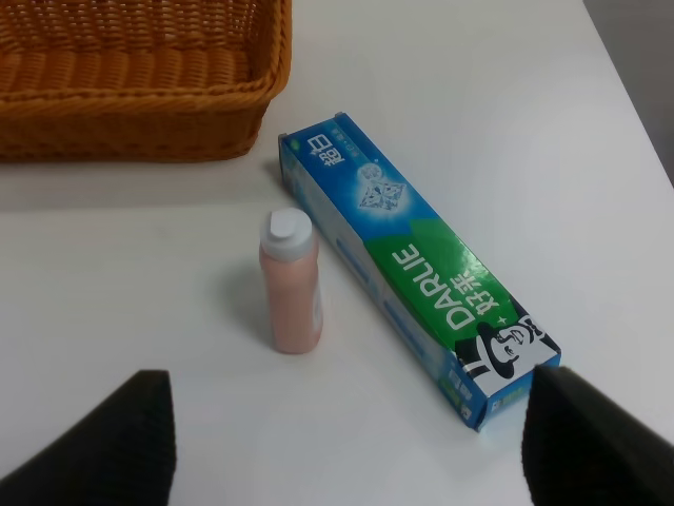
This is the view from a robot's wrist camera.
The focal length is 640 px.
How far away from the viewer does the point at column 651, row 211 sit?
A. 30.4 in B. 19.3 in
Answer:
B.
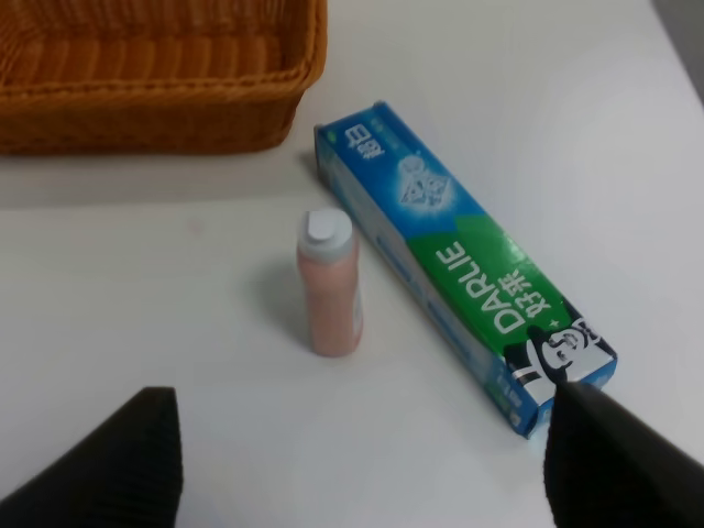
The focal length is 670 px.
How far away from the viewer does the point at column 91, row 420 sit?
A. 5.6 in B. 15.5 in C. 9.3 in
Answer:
B.
